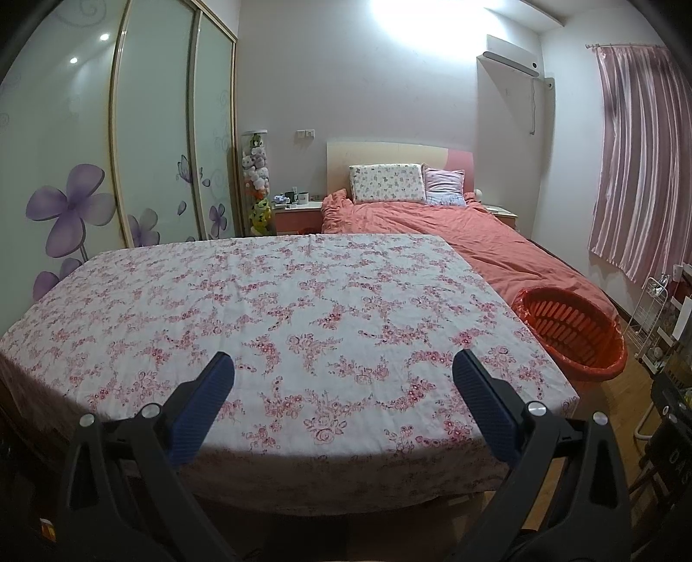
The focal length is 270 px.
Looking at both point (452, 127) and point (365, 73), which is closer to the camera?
point (365, 73)

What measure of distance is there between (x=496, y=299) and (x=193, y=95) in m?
1.925

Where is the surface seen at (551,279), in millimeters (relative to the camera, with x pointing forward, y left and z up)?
(1014, -1006, 20)

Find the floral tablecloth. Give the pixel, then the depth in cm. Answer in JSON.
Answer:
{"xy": [281, 303], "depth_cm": 40.7}

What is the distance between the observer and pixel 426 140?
2.211m

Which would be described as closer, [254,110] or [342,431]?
[342,431]

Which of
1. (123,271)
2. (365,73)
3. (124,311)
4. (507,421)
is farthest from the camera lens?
(365,73)

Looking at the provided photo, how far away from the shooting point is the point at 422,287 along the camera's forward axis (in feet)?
1.497

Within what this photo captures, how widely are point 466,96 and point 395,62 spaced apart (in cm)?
78.9

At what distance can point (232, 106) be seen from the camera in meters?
1.861

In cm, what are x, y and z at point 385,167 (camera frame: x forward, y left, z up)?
(215.5, -35.2, 101.1)

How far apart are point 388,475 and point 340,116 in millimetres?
2521

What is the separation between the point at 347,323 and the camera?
36.7 centimetres

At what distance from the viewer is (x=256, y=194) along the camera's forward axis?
2.183m

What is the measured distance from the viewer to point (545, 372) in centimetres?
25.8

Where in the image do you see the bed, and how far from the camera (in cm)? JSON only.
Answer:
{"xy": [476, 234], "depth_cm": 156.8}

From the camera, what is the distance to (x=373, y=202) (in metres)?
2.135

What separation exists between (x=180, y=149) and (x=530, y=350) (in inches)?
72.65

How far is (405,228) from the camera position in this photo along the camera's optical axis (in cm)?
162.4
